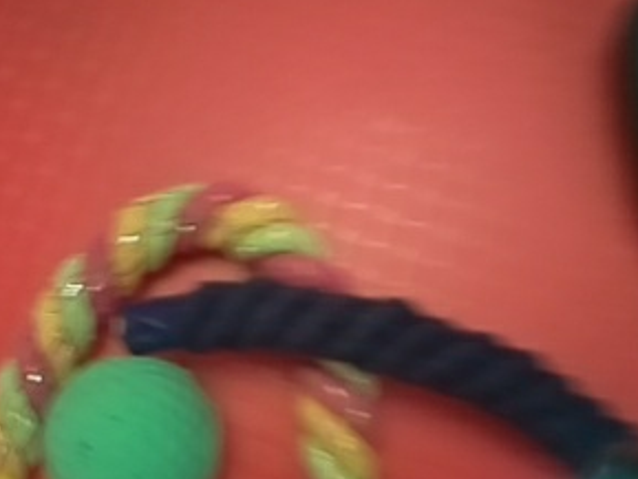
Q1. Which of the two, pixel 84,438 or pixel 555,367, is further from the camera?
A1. pixel 555,367

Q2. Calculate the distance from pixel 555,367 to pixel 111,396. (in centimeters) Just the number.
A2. 10.7

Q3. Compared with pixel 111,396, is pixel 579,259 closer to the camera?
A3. no

